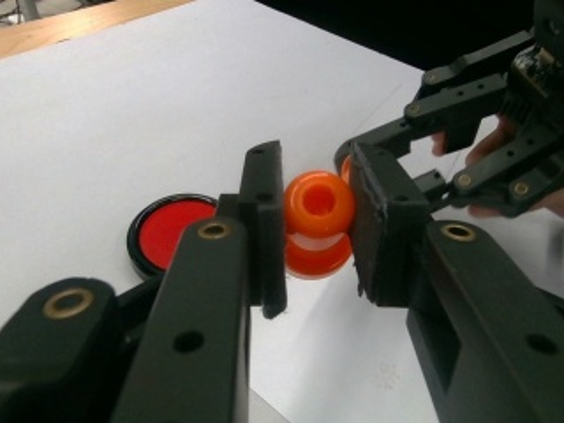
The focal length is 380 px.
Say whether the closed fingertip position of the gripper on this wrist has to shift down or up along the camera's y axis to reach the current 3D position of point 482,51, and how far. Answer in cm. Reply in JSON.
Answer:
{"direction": "up", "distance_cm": 7.6}

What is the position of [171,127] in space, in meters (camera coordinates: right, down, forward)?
(-0.091, -0.069, 0.317)

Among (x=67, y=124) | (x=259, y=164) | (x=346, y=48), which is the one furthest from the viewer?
(x=346, y=48)

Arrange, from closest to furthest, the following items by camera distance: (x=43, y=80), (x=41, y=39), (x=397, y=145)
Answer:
(x=397, y=145), (x=43, y=80), (x=41, y=39)

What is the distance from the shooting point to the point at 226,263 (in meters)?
0.065

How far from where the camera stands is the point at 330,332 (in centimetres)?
21.4

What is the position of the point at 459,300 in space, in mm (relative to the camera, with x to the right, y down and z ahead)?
(27, 14, 58)

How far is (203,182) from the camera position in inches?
11.00

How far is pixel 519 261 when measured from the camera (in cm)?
27.5

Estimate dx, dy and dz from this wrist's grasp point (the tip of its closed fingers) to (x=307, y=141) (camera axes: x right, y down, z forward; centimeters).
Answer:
(1.6, -5.6, 22.7)

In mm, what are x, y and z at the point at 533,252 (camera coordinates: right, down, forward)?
(190, 31, 284)

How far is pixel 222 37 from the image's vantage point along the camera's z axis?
448mm

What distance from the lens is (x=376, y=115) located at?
1.255 feet

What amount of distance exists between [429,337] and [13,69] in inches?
15.75

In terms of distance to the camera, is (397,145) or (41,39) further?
(41,39)

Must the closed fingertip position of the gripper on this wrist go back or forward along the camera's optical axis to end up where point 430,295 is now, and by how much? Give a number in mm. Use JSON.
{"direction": "back", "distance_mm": 35}

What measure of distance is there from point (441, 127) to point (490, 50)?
0.146 ft

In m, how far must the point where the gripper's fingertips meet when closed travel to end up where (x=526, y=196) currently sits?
0.107

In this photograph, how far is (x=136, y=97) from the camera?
0.338 meters

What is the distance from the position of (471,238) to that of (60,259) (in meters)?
0.220

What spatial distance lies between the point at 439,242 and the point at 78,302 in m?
0.062

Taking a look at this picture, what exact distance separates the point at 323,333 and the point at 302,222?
133mm

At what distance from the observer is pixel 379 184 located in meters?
0.083

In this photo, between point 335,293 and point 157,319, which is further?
point 335,293

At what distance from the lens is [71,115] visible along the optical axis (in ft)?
1.007

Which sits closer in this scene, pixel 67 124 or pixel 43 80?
pixel 67 124

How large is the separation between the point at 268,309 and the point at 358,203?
0.112ft
